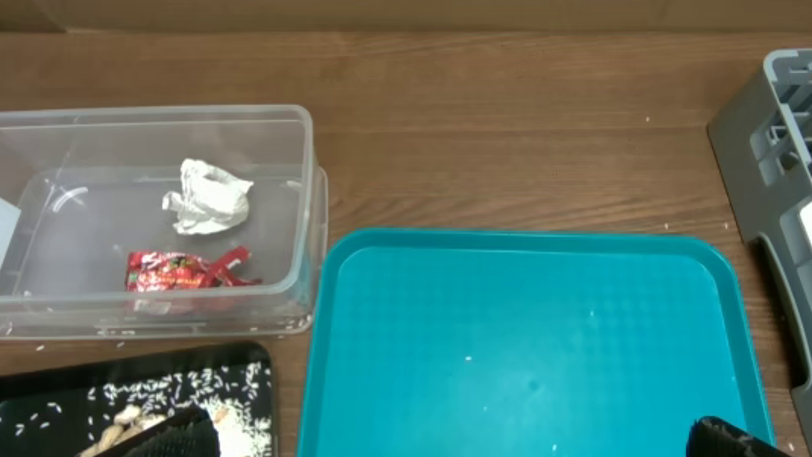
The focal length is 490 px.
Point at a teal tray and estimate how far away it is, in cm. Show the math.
Pixel: (528, 354)
Edges: (307, 381), (759, 381)
Apparent span = 759 - 307 = 452 px
Real span ≈ 41.1 cm
Distance = focal length · real span / apparent span = 490 · 41.1 / 452 = 44.6 cm
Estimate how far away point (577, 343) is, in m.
0.469
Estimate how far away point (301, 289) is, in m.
0.412
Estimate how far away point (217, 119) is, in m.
0.456
